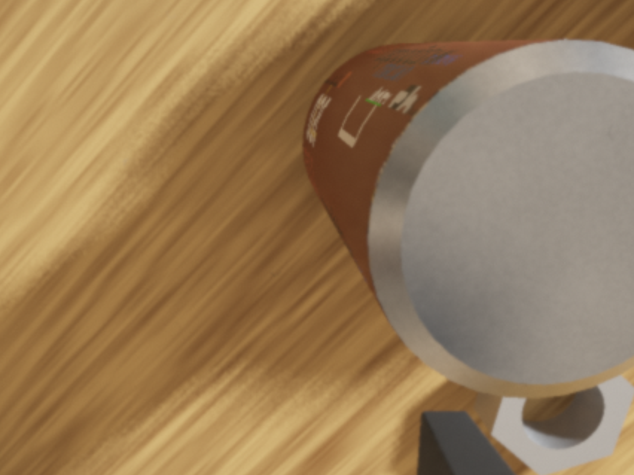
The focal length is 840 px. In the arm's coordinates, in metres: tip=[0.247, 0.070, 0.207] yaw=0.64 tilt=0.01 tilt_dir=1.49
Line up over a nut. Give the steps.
Nut: at (564, 431)
Going straight down, the gripper lands at: (207, 251)
Offset right in the picture ~ 0.112 m
Offset up in the picture ~ -0.057 m
Picture right, in the arm's axes = (cos(yaw), sin(yaw)) = (cos(0.64), sin(0.64)) = (0.802, 0.597)
Picture up, in the arm's axes = (-sin(yaw), cos(yaw)) = (-0.597, 0.802)
Move = offset right * picture right + offset up * picture up = 0.112 * (0.802, 0.597) + (-0.057) * (-0.597, 0.802) = (0.124, 0.021) m
Goal = tip + move = (0.247, 0.070) + (0.124, 0.021) = (0.371, 0.091) m
Distance to move = sqrt(0.124**2 + 0.021**2) = 0.126 m
Already lined up (within 0.02 m)? 0.126 >= 0.02, so no
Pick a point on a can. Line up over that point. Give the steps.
Can: at (520, 204)
Going straight down, the gripper lands at: (207, 251)
Offset right in the picture ~ 0.049 m
Offset up in the picture ~ 0.037 m
Picture right, in the arm's axes = (cos(yaw), sin(yaw)) = (cos(0.64), sin(0.64)) = (0.802, 0.597)
Picture up, in the arm's axes = (-sin(yaw), cos(yaw)) = (-0.597, 0.802)
Move = offset right * picture right + offset up * picture up = 0.049 * (0.802, 0.597) + 0.037 * (-0.597, 0.802) = (0.017, 0.059) m
Goal = tip + move = (0.247, 0.070) + (0.017, 0.059) = (0.264, 0.129) m
Distance to move = sqrt(0.017**2 + 0.059**2) = 0.061 m
Already lined up (within 0.02 m)? 0.061 >= 0.02, so no
